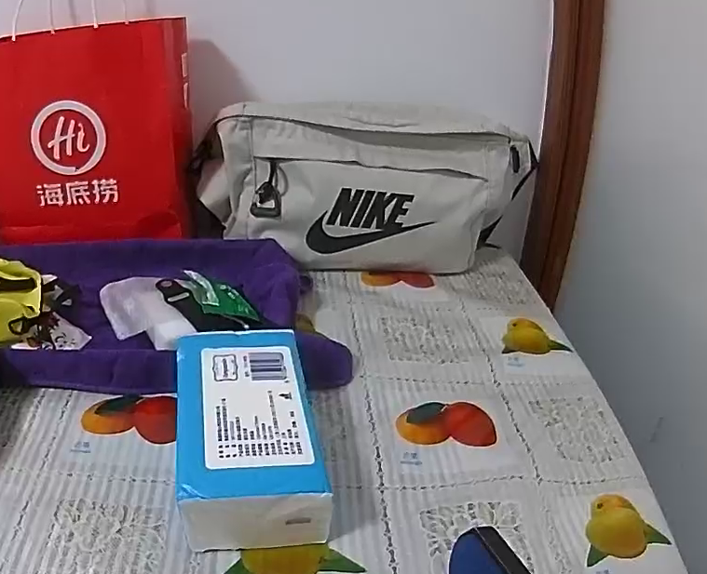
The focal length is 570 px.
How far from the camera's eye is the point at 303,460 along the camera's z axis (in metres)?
0.324

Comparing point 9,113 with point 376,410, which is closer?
point 376,410

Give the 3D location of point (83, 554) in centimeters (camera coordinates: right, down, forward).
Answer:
(-16.2, 16.6, 29.7)

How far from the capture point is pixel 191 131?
25.70 inches

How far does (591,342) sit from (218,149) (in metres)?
0.549

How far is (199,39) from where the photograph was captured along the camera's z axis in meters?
0.640

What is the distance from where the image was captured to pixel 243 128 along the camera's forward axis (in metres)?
0.599

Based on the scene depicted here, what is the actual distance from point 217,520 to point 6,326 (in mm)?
269

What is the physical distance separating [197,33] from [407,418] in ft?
1.661

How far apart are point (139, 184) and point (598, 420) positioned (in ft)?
1.694

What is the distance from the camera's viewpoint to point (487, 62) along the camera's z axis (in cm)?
72.0

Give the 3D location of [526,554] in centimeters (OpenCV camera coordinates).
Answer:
(12.5, 17.1, 34.4)

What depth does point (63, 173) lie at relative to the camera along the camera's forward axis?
56.1 cm

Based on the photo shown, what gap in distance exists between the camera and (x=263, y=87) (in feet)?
2.249

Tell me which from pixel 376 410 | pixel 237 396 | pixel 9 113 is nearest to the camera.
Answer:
pixel 237 396

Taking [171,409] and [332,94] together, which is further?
[332,94]

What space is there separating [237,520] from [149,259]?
0.373m

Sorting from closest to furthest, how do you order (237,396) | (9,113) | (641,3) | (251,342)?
(237,396) < (251,342) < (9,113) < (641,3)

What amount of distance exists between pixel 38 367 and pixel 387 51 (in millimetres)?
552

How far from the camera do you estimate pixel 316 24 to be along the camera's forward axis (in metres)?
0.660

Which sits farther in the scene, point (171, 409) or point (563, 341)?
point (563, 341)

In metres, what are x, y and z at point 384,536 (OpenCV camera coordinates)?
(0.026, 0.160, 0.349)

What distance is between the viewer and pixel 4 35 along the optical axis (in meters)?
0.574
